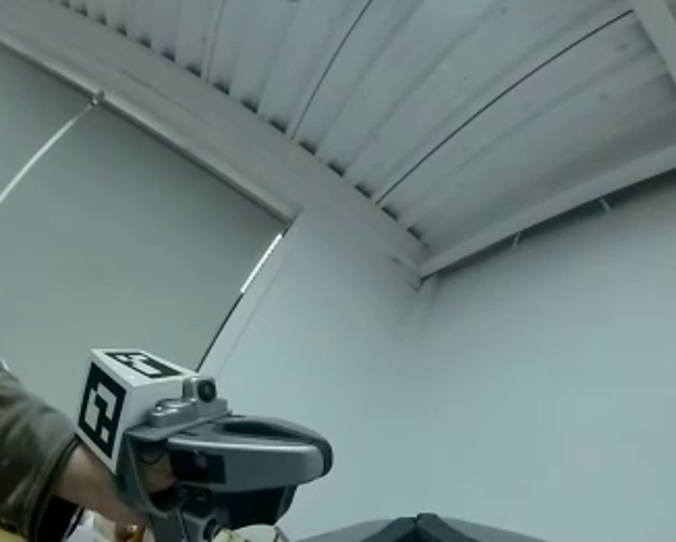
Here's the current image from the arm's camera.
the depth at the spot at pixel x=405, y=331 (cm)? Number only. 210
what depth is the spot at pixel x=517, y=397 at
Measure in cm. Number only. 107
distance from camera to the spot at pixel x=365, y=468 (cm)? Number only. 162
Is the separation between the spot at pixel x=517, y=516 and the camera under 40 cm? no
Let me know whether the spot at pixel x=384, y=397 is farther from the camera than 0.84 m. yes
